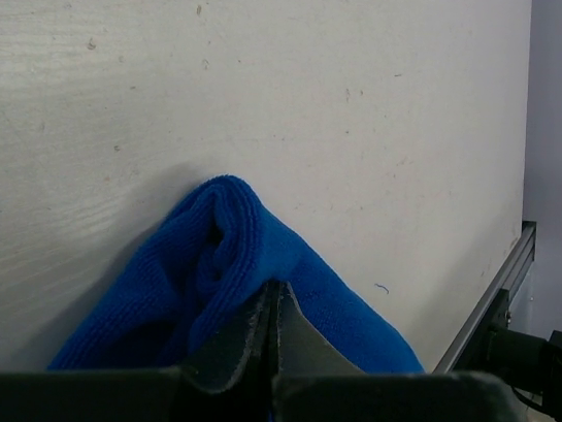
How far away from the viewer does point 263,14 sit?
0.172 metres

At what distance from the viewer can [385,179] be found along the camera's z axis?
0.867 feet

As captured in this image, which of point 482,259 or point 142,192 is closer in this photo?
point 142,192

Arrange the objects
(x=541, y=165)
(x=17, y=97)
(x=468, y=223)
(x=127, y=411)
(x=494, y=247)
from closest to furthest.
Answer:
(x=127, y=411), (x=17, y=97), (x=468, y=223), (x=494, y=247), (x=541, y=165)

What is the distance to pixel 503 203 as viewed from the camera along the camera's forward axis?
1.670 ft

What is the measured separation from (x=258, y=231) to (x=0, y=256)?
0.236 ft

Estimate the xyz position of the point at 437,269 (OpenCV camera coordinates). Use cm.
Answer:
(14.1, 5.3, 35.4)

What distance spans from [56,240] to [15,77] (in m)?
0.046

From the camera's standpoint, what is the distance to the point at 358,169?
0.784 ft

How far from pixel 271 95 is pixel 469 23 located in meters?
0.274

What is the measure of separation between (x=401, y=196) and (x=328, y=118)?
0.337 feet

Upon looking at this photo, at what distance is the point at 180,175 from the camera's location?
0.492 ft

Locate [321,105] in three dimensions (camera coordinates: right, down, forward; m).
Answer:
(0.021, -0.054, 0.207)

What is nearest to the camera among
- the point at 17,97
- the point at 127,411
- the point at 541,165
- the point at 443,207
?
the point at 127,411

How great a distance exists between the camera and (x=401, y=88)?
27.0cm

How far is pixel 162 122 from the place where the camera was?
0.142m

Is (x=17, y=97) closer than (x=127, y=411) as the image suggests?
No

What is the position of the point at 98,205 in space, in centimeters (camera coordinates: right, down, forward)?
(-5.7, -0.2, 12.9)

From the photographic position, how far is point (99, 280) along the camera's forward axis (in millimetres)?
131

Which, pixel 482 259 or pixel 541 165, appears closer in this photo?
pixel 482 259

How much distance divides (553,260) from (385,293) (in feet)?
1.805

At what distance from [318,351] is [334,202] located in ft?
0.485

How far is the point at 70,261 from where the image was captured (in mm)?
124
